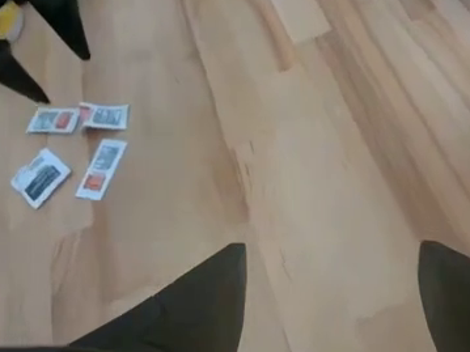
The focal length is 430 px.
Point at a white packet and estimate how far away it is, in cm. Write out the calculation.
Pixel: (39, 178)
Edge pixels: (22, 195), (58, 159)
Apparent size = √((58 − 22)² + (195 − 159)²) = 51 px
Actual size ≈ 4.8 cm
Depth = focal length × actual size ÷ apparent size = 430 × 4.8 ÷ 51 = 40.5 cm
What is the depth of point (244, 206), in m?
0.354
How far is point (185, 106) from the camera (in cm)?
42.2
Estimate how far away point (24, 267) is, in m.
0.380
